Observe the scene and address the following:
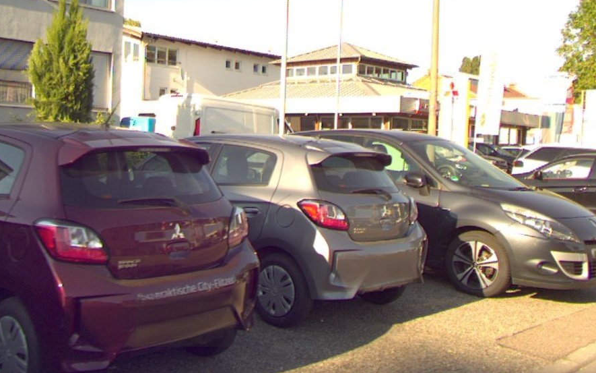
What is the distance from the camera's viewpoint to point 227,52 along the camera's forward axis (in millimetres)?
49129

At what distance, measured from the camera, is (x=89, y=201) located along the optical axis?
11.1 ft

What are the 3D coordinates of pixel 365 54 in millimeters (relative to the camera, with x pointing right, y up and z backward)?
(3870, 7662, -41646)

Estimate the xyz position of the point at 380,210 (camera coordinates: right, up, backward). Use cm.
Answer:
(62, -18, -558)

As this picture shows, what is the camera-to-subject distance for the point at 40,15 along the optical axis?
18.3 m

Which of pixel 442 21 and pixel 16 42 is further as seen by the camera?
pixel 442 21

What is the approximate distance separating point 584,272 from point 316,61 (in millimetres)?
37434

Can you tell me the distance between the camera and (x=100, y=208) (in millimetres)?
3410

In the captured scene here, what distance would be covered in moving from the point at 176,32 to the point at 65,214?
1692 inches

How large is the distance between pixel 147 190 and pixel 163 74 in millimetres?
41888

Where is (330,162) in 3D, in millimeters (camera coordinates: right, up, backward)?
(240, 187, -5596)

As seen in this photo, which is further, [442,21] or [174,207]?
[442,21]

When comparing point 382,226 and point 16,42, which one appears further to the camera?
point 16,42

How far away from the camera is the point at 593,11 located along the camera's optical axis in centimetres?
5806

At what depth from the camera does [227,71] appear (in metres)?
49.2

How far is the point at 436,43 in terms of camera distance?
63.1ft

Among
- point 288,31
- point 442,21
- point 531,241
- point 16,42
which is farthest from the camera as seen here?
point 288,31

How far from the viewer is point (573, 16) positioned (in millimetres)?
59250

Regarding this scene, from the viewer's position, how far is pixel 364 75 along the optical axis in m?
40.9

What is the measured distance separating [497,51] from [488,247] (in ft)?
83.1

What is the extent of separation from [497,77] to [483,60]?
987 millimetres

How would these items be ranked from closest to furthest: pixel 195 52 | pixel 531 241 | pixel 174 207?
pixel 174 207, pixel 531 241, pixel 195 52

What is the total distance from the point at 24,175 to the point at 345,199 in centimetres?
262
